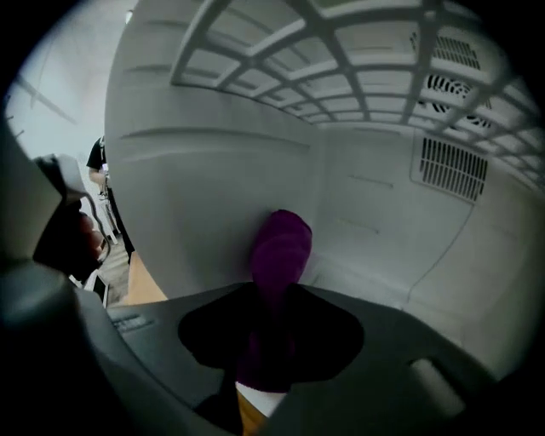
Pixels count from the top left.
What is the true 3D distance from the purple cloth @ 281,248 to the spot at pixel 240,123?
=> 101 mm
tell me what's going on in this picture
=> a gripper is holding a purple object inside a white, fridge-like compartment with a grid rack overhead, and part of a person can be seen off to the left.
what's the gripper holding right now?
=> a soft-looking purple object
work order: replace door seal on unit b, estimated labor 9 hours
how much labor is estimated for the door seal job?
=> 9 hours
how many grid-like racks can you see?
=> there's one grid-like rack.
